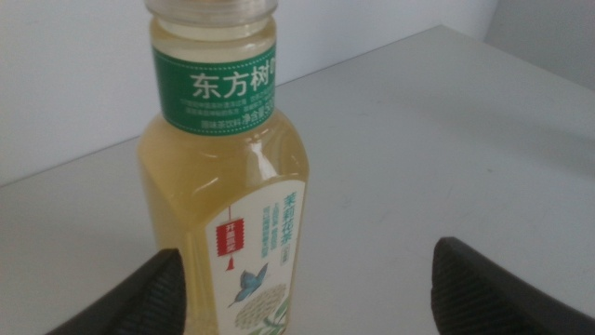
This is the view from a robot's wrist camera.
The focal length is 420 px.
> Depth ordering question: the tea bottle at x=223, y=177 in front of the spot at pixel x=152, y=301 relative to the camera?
No
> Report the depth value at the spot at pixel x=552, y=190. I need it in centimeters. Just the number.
36.4
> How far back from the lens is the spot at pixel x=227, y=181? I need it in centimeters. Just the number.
14.1
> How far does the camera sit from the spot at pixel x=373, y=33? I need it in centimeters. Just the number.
53.7
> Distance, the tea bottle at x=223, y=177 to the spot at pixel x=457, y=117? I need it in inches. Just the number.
14.5
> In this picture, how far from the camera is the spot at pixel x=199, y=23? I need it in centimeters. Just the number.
12.6
